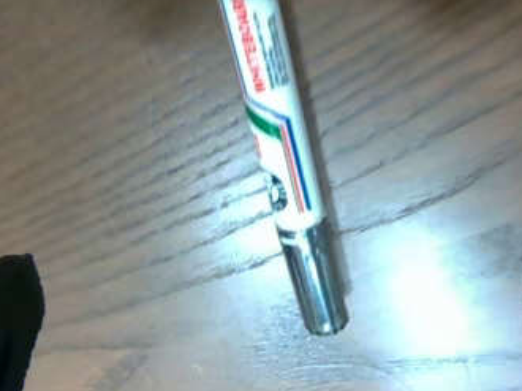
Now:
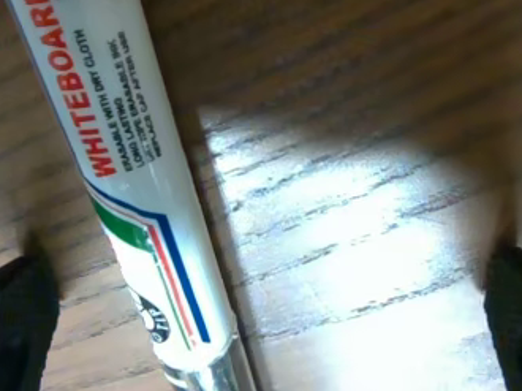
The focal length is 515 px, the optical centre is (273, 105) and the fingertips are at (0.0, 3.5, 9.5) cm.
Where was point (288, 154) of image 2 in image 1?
[356, 96]
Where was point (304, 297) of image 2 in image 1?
[367, 198]
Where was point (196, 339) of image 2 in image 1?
[303, 207]
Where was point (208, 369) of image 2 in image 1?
[309, 230]
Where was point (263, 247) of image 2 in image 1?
[343, 162]
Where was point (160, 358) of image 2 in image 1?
[279, 225]
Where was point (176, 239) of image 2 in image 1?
[294, 136]
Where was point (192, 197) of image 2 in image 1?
[302, 114]
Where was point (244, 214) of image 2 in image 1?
[331, 137]
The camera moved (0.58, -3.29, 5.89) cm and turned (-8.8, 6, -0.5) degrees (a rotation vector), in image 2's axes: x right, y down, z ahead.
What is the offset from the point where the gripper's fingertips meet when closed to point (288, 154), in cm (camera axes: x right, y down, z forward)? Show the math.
Match in image 1: (356, 96)
Lens distortion: small
Without the rotation = (356, 96) rotated by (8.8, -6, 0.5) degrees = (303, 17)
Parallax in y = 17 - 154 = -137 px
Pixels from centre = 17 - 105 = -88 px
Depth = (focal length × move down - pixels from centre × move ahead) / parallax = (515 × (-3.29) - (-88) × 5.89) / (-137) = (-1694.35 - (-518.32)) / (-137) = -1176.03 / (-137) = 8.6 cm
Right of the camera = (x - centre x) × depth / focal length = (288 - 273) × 8.6 / 515 = 0.3 cm
Down from the camera = (y - centre y) × depth / focal length = (154 - 105) × 8.6 / 515 = 0.8 cm
Offset = (right, down, depth) - fingertips = (0.3, 0.8, 8.6) - (0.0, 3.5, 9.5) = (0.3, -2.7, -0.9) cm
Between the fingers? no
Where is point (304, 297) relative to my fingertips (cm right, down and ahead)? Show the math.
Match in image 1: (367, 198)
Lens distortion: small
Without the rotation = (367, 198) rotated by (8.8, -6, 0.5) degrees = (311, 118)
Parallax in y = 118 - 297 = -179 px
Pixels from centre = 118 - 105 = 13 px
Depth = (focal length × move down - pixels from centre × move ahead) / parallax = (515 × (-3.29) - 13 × 5.89) / (-179) = (-1694.35 - 76.57) / (-179) = -1770.92 / (-179) = 9.9 cm
Right of the camera = (x - centre x) × depth / focal length = (304 - 273) × 9.9 / 515 = 0.6 cm
Down from the camera = (y - centre y) × depth / focal length = (297 - 105) × 9.9 / 515 = 3.7 cm
Offset = (right, down, depth) - fingertips = (0.6, 3.7, 9.9) - (0.0, 3.5, 9.5) = (0.6, 0.2, 0.4) cm
Between the fingers? yes
